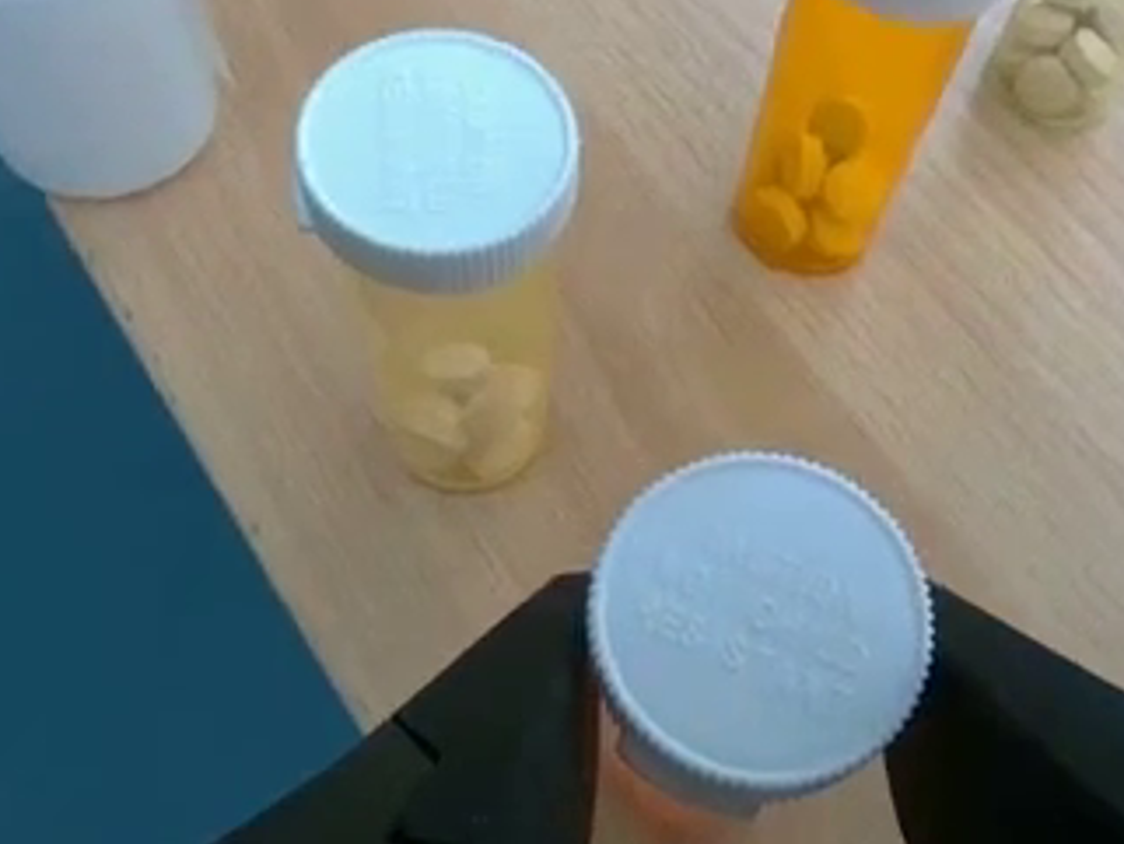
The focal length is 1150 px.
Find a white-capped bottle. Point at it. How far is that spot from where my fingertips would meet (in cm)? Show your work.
Where the fingertips would meet: at (764, 633), depth ~ 10.9 cm
White-capped bottle: at (758, 642), depth ~ 8.3 cm
Ahead = object depth - fingertip depth = 8.3 - 10.9 = -2.6 cm
Right of the fingertips ~ -0.3 cm
Down from the fingertips ~ -0.4 cm
Distance = sqrt(ahead**2 + right**2 + down**2) = sqrt((-2.6)**2 + (-0.3)**2 + (-0.4)**2) = 2.6 cm
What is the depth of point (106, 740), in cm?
27.3
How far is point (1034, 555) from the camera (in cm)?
15.6
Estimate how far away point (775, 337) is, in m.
0.169
